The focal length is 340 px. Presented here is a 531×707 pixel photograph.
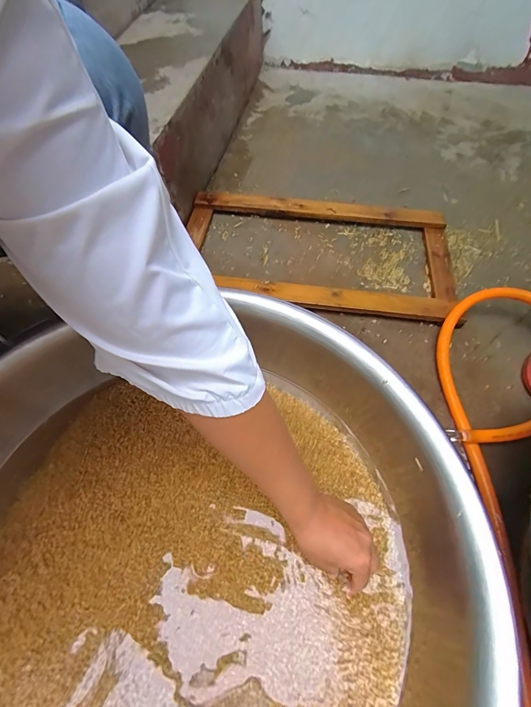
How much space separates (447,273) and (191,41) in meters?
0.851

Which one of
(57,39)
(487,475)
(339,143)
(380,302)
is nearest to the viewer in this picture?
(57,39)

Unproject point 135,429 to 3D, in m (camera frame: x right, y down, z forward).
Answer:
(-0.197, 0.115, 0.519)

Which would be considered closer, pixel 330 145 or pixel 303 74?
pixel 330 145

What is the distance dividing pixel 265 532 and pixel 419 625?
20.7cm

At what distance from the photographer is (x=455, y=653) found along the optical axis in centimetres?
42.4

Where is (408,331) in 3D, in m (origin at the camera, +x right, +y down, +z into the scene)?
(0.288, -0.045, 0.690)

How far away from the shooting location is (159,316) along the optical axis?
0.220 m

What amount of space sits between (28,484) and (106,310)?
444 mm

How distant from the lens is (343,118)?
3.706 ft

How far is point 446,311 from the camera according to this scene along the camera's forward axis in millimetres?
673

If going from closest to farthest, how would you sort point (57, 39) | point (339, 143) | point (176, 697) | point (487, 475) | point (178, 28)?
point (57, 39), point (176, 697), point (487, 475), point (178, 28), point (339, 143)

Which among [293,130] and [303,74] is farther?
[303,74]

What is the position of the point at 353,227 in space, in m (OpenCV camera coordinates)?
(0.218, -0.312, 0.848)

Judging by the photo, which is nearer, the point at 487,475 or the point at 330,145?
the point at 487,475

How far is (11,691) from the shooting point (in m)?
0.372

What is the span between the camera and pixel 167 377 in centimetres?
25.9

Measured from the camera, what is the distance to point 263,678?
37.8 cm

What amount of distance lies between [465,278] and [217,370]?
73.7cm

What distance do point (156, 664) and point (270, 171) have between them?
3.588ft

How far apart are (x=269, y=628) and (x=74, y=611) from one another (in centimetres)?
23.6

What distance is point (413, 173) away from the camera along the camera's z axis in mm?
1053

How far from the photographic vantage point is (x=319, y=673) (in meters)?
0.375
